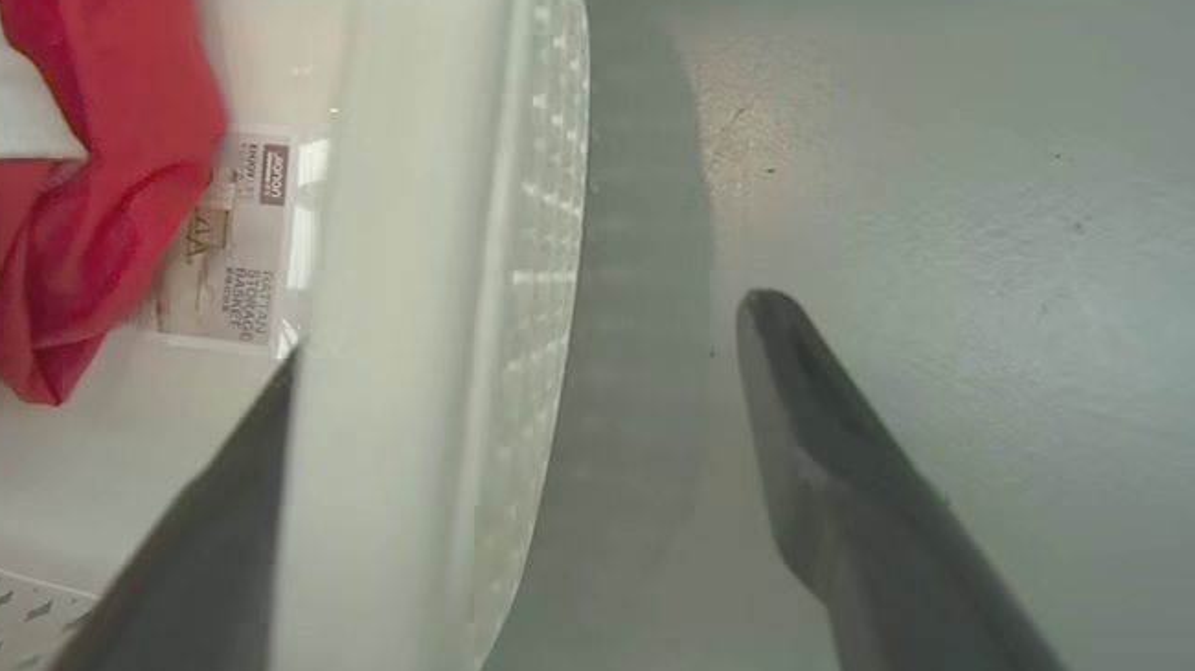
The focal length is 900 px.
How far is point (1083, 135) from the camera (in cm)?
19.8
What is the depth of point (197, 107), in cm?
20.9
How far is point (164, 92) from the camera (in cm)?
20.3
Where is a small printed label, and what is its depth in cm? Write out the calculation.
Location: (212, 306)
Edge pixels: (206, 345), (234, 132)
Apparent size = √((234 - 206)² + (345 - 132)²) = 215 px
Actual size ≈ 5.3 cm
Depth = focal length · actual size / apparent size = 900 · 5.3 / 215 = 22.2 cm
